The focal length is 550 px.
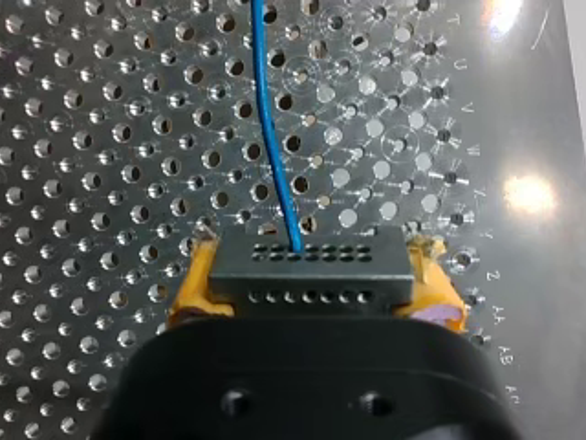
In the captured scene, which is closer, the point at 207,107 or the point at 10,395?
the point at 207,107

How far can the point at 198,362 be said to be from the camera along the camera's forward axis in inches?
3.12

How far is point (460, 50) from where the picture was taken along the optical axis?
0.253 meters

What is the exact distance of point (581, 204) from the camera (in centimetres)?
25.4

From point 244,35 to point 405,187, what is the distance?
10.4 cm

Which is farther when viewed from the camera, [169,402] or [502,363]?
[502,363]

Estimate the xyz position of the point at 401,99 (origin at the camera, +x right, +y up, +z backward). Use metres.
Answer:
(0.051, 0.056, -0.257)

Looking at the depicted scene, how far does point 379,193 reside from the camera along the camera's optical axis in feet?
0.859

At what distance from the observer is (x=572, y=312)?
0.848 feet

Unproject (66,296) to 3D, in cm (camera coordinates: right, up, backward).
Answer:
(-11.4, -3.8, -28.0)

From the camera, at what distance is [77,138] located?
0.273 meters

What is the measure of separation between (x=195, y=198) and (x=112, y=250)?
1.94 inches

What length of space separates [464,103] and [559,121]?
0.044 m

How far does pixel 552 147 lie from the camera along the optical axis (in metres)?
0.253

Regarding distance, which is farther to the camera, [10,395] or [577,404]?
[10,395]

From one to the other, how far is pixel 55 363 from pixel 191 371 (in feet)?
0.780

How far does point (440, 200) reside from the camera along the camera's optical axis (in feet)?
0.852
